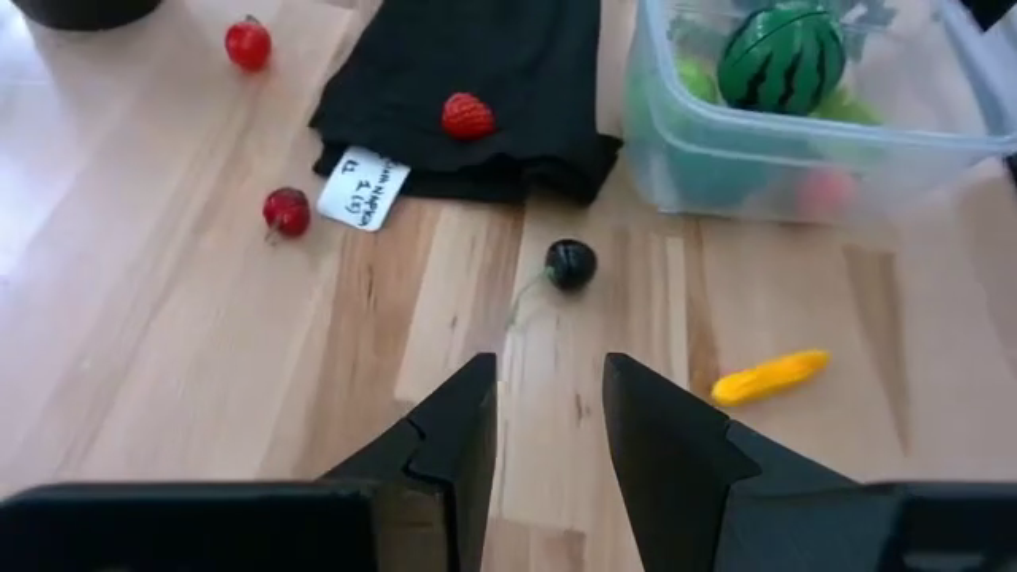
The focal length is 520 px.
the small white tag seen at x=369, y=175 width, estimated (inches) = 1.4
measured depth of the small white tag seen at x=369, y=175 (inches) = 10.6
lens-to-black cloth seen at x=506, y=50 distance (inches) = 12.6
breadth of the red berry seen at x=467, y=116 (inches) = 1.1
